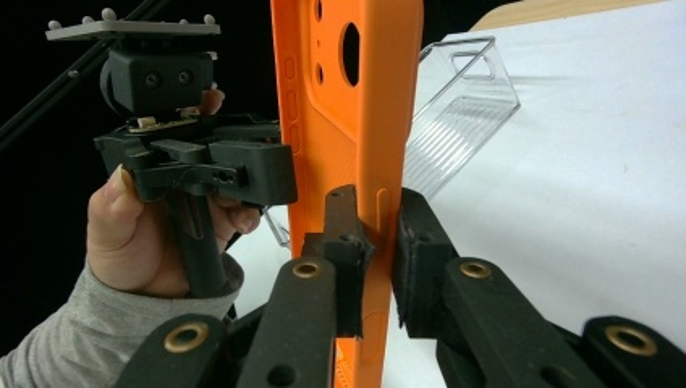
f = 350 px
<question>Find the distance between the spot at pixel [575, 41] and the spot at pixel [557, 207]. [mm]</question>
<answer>216 mm</answer>
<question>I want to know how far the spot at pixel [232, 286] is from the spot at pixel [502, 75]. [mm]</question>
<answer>301 mm</answer>
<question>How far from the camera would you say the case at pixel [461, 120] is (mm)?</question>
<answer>377 mm</answer>
